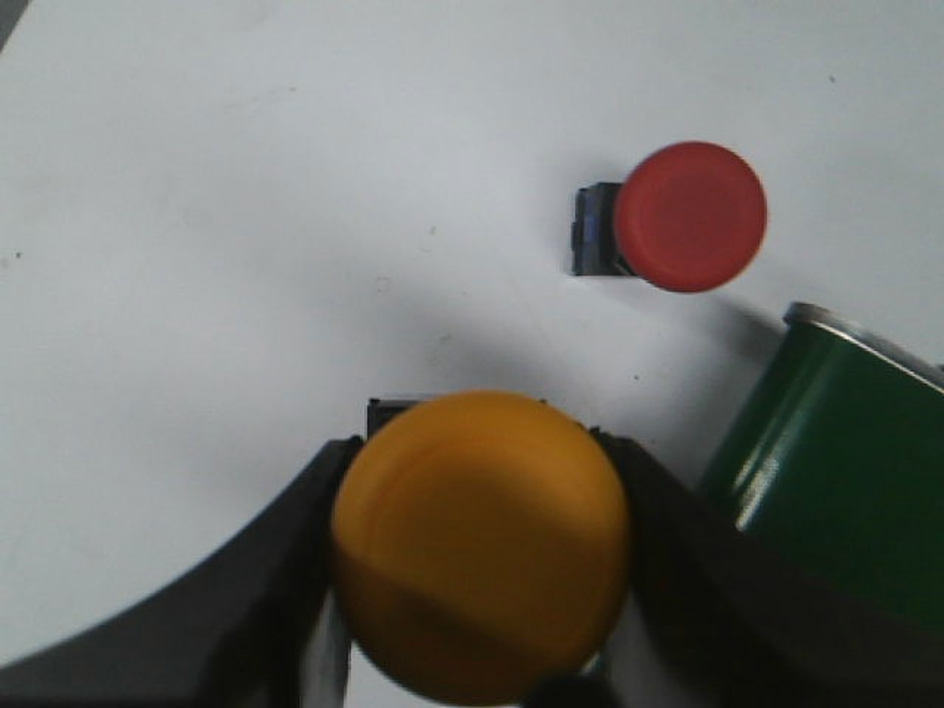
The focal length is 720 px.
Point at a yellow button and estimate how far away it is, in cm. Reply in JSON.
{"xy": [481, 543], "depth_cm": 9.4}
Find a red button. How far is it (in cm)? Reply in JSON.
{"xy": [686, 217], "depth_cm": 18.0}
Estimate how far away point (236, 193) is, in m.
0.25
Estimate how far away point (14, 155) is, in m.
0.24
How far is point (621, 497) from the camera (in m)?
0.10
